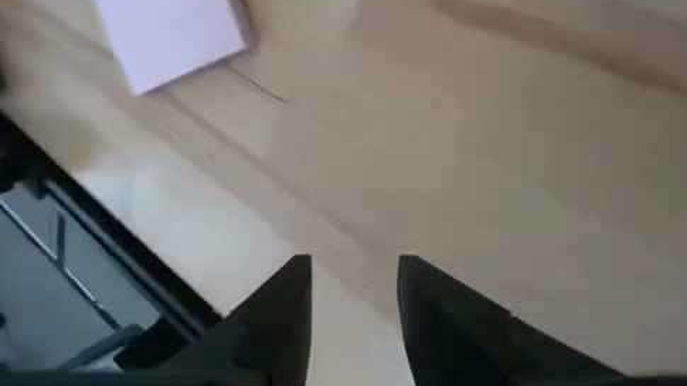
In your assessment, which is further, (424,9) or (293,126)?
(293,126)

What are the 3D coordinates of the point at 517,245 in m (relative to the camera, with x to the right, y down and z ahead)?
(0.052, 0.016, 0.142)

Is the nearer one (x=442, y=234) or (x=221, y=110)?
(x=442, y=234)

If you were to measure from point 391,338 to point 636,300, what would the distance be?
83mm

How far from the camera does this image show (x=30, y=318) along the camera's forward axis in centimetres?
248.6

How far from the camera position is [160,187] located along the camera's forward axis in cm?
22.6

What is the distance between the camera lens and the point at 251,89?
17.8cm

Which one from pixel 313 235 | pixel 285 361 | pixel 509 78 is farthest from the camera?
pixel 313 235

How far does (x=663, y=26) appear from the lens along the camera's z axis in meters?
0.109

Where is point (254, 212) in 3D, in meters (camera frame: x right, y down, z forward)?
(-0.039, 0.009, 0.197)

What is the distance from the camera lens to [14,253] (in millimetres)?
2357

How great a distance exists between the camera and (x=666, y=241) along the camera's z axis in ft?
0.398

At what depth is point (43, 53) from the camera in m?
0.248

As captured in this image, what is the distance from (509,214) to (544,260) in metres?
0.017

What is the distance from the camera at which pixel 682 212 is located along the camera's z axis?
118 millimetres

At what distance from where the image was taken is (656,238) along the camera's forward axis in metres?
0.122

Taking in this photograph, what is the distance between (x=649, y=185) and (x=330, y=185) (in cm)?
9.7

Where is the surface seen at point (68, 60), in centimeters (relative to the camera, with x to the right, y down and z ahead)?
(-14.7, -7.1, 23.7)

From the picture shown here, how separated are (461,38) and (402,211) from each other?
5.8cm

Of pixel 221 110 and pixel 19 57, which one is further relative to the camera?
pixel 19 57

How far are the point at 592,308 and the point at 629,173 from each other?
0.135ft

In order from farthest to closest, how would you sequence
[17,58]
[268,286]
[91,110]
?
[17,58]
[91,110]
[268,286]

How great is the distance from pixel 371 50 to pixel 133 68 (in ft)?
0.386
